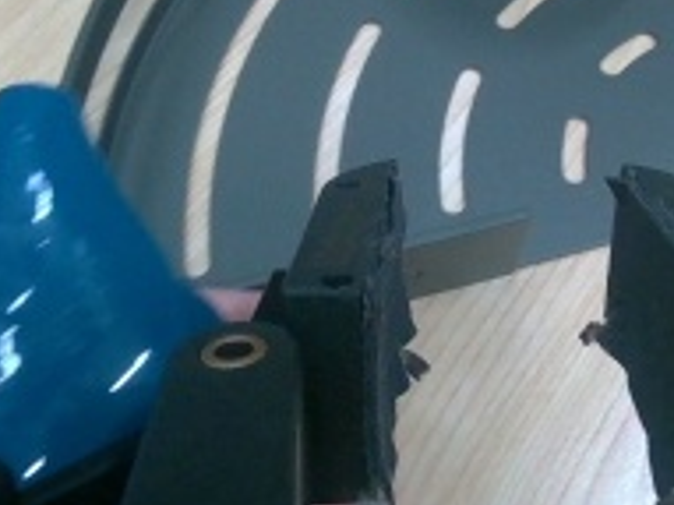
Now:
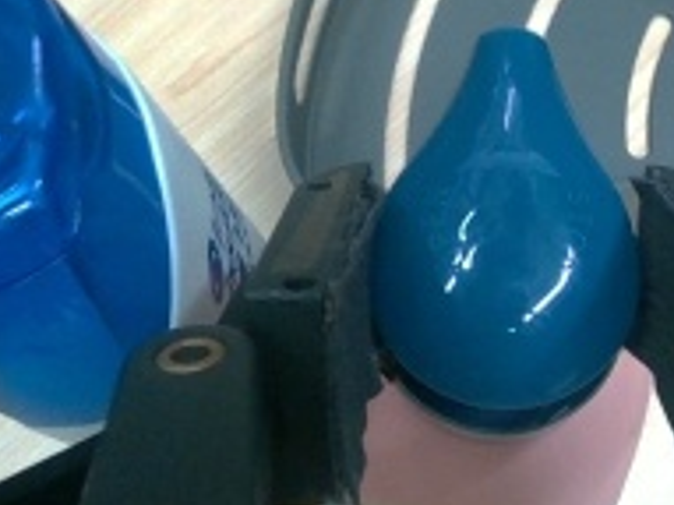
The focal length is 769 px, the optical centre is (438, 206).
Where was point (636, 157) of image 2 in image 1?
[451, 212]
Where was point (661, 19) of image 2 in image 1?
[470, 72]
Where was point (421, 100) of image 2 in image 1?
[224, 176]
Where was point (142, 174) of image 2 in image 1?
moved
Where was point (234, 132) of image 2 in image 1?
hidden
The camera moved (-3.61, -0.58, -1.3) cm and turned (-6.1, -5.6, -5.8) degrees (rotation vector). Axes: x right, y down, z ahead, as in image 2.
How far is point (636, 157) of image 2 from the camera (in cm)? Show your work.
Same point in image 1: (451, 212)
Lens distortion: small
With the camera's turn undone = (451, 212) rotated by (6.1, 5.6, 5.8) degrees = (530, 135)
Parallax in x = 530 - 636 = -106 px
Pixels from centre = 530 - 438 = 92 px
Depth = (focal length × move right - pixels from centre × move ahead) / parallax = (769 × (-3.61) - 92 × (-1.3)) / (-106) = (-2776.09 - (-119.6)) / (-106) = -2656.49 / (-106) = 25.1 cm
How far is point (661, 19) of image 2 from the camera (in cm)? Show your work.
Same point in image 1: (470, 72)
Lens distortion: small
With the camera's turn undone = (470, 72) rotated by (6.1, 5.6, 5.8) degrees = (566, -8)
Parallax in x = 566 - 661 = -95 px
Pixels from centre = 566 - 438 = 128 px
Depth = (focal length × move right - pixels from centre × move ahead) / parallax = (769 × (-3.61) - 128 × (-1.3)) / (-95) = (-2776.09 - (-166.4)) / (-95) = -2609.69 / (-95) = 27.5 cm
